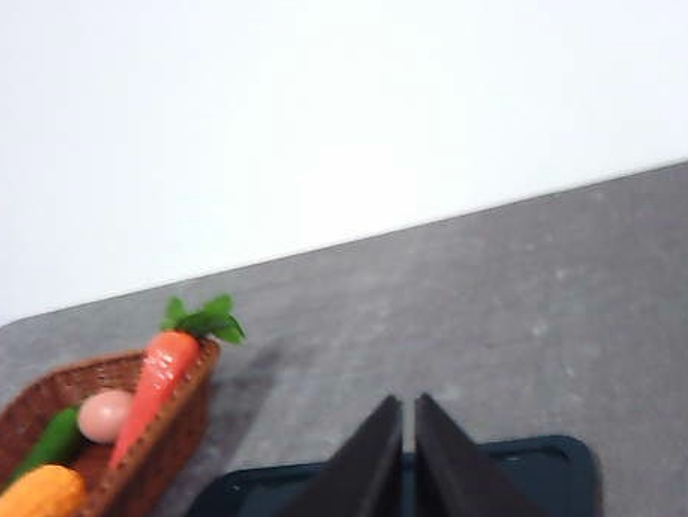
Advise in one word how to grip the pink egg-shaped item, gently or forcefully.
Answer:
Gently
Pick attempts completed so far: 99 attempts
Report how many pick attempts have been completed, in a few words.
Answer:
99 attempts
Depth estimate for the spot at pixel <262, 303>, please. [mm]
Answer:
780 mm
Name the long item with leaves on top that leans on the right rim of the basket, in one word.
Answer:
Carrot
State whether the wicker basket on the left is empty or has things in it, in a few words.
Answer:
Has things in it
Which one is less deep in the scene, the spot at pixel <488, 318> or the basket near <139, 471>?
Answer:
The basket near <139, 471>
